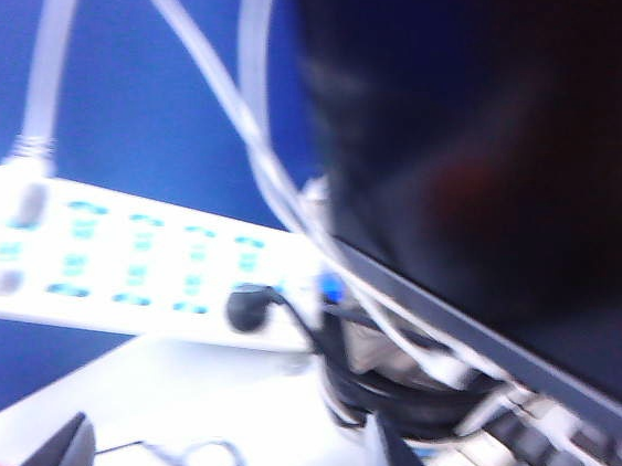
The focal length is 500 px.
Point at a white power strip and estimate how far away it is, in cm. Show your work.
Pixel: (85, 256)
Edges: (116, 331), (134, 197)
Size in pixels = √((134 - 116)² + (331 - 197)²) = 135 px
Real size ≈ 10.5 cm
Distance from the camera = focal length × real size / size in pixels = 500 × 10.5 / 135 = 38.9 cm
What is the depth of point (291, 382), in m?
0.412
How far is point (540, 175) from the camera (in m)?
0.132
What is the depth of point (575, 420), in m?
0.280
